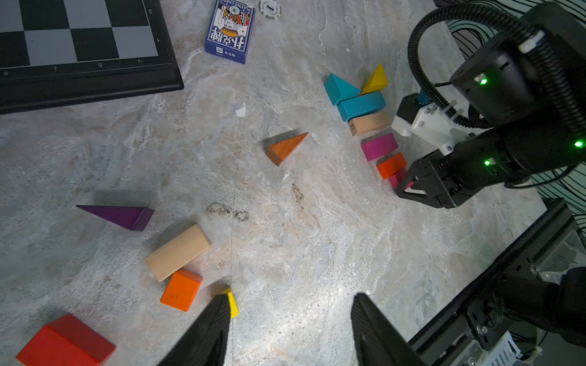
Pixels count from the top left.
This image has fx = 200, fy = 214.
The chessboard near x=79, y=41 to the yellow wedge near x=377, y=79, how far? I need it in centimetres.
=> 40.3
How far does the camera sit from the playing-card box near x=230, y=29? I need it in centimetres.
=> 30.3
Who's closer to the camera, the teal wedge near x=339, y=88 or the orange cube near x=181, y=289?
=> orange cube
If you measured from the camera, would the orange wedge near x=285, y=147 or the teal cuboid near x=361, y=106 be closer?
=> orange wedge
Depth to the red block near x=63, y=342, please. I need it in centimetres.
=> 18.2
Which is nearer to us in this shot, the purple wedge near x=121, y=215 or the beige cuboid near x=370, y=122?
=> purple wedge
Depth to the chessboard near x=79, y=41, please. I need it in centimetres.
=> 22.7
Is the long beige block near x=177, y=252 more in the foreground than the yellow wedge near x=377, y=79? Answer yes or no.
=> Yes
